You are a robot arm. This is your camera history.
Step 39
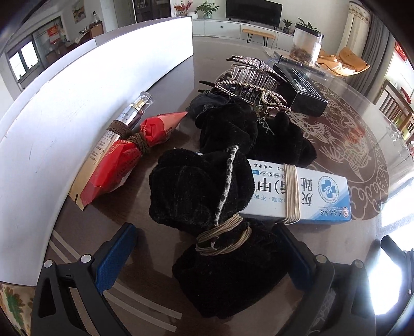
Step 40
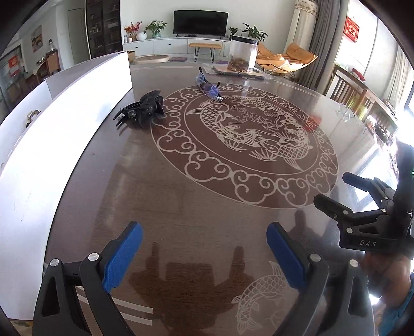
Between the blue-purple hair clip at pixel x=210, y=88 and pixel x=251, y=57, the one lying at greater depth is pixel x=251, y=57.
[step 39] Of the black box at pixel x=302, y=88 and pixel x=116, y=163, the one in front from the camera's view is pixel x=116, y=163.
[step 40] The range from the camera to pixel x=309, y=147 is 23.9 cm.
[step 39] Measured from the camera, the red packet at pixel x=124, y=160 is 11.9 cm away.
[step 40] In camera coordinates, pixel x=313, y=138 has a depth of 25.8 cm.
